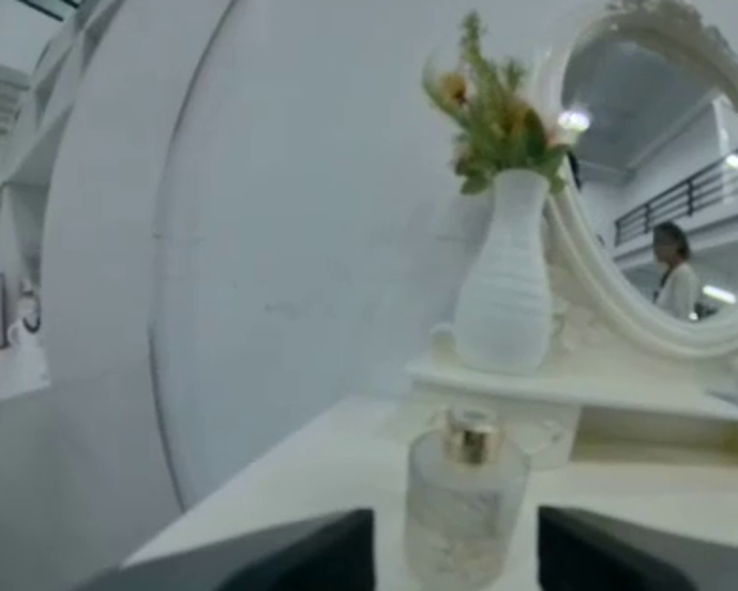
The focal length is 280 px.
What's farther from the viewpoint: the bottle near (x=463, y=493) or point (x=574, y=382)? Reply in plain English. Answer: Probably point (x=574, y=382).
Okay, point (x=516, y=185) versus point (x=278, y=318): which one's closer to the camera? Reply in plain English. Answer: It looks like point (x=516, y=185) is nearer.
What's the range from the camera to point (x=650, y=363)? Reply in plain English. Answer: About 25.9 cm.
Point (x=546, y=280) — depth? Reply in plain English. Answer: Somewhere near 24.1 cm.
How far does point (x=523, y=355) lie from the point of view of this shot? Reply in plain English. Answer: About 23.2 cm from the camera.
